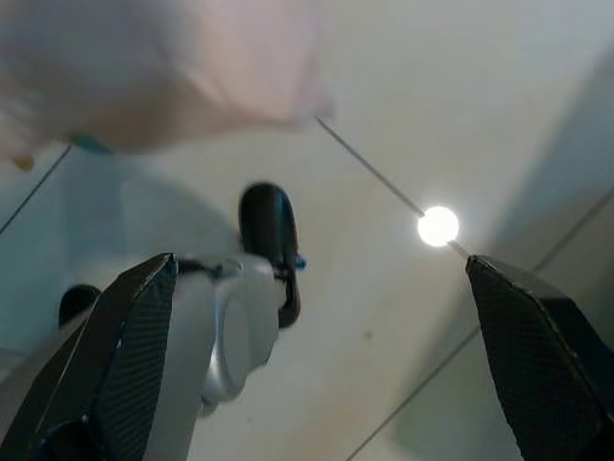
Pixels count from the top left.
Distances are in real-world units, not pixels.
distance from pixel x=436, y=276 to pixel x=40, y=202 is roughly 21 in
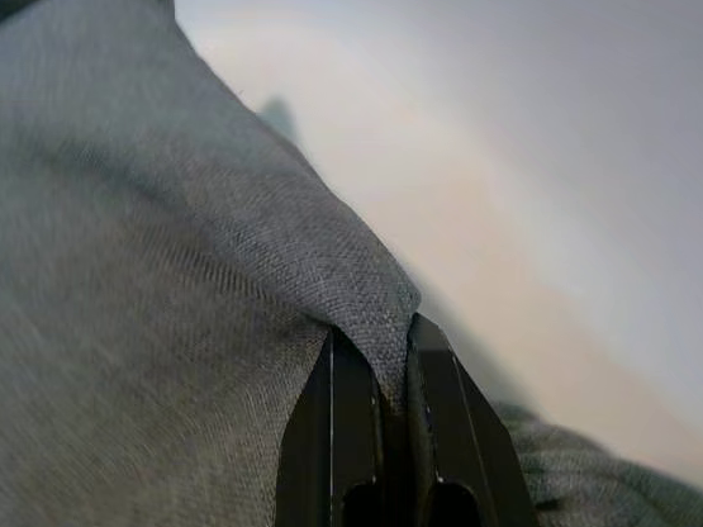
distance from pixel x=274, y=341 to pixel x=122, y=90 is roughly 3 in
